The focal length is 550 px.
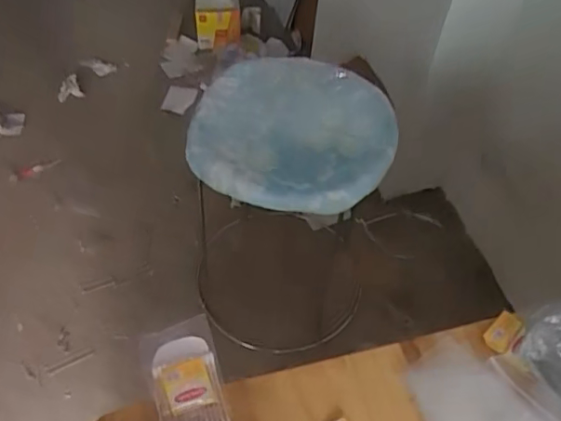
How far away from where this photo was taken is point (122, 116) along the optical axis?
4.762 ft

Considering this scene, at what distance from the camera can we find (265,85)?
861 millimetres

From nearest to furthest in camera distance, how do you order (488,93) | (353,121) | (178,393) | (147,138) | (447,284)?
(178,393) < (353,121) < (488,93) < (447,284) < (147,138)

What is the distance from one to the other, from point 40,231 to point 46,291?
0.158 meters

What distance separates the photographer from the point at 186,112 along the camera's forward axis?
1.391 metres

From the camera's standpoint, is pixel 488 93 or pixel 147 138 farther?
pixel 147 138

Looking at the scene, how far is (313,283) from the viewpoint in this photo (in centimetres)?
122.8

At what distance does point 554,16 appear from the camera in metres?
1.023

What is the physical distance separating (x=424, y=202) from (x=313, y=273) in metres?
0.283

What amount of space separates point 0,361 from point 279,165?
662mm

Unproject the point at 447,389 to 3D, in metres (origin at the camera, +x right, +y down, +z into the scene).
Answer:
(0.147, 0.159, 0.480)

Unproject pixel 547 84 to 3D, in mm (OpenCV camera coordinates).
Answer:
(501, -235, 1089)

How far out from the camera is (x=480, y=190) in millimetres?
1269

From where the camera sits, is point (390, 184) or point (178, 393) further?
point (390, 184)

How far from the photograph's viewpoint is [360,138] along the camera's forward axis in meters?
0.787

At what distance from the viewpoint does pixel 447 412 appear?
472 millimetres

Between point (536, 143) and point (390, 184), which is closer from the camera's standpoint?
point (536, 143)

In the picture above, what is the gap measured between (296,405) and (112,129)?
3.841 ft

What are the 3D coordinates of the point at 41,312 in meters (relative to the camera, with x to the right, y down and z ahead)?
(-0.472, 0.201, 1.054)

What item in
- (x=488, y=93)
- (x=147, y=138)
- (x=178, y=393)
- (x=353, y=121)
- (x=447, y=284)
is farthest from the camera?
(x=147, y=138)

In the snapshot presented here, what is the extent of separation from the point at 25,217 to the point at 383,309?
2.715 feet

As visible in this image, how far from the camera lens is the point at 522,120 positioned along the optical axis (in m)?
1.149

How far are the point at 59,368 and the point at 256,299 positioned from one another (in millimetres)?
459
